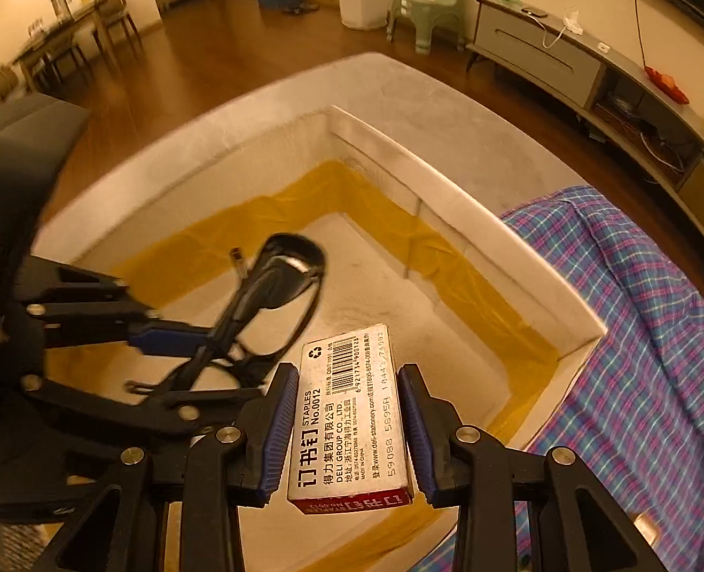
estimated depth of the pale desk at x=267, y=102 = 428 mm.
distance from the point at x=562, y=147 to the pale desk at x=267, y=102 = 1227 mm.
the point at x=387, y=216/the point at x=549, y=47 farther from lens = The point at x=549, y=47.
the point at x=317, y=326 range from camera = 258 mm.
Euclidean distance the point at x=184, y=119 to the point at x=549, y=47 = 1618 mm.
nearer the camera, the point at x=562, y=147 or the point at x=184, y=119 = The point at x=562, y=147.
camera depth of the point at x=615, y=156 = 1061 mm.
the point at x=239, y=470 observed depth = 67 mm.
